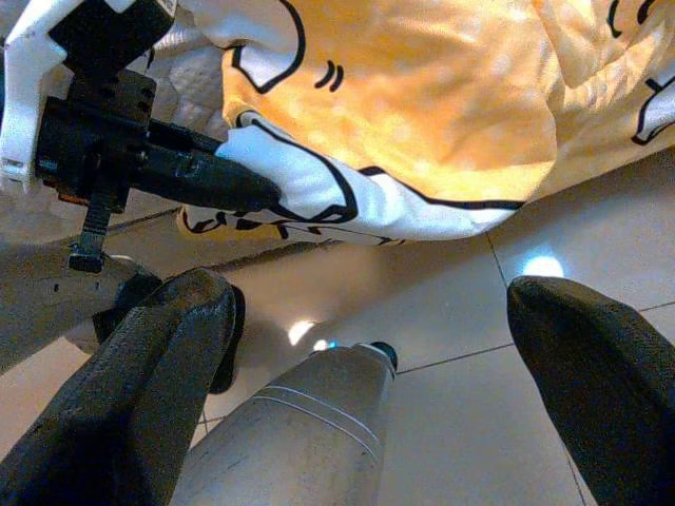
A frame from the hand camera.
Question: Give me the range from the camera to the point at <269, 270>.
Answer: 70.9 cm or so.

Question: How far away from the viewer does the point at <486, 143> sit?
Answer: Its depth is about 28.1 cm.

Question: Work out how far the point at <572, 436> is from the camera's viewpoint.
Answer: Its depth is about 8.2 cm.

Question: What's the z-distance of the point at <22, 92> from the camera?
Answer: I'd say 14.7 cm.

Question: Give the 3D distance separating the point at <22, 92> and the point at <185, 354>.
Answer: About 13.1 cm.

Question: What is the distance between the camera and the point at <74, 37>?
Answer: Approximately 13.4 cm.

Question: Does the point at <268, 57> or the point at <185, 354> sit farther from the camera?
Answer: That would be the point at <268, 57>.

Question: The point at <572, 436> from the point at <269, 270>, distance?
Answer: That's roughly 64.6 cm.

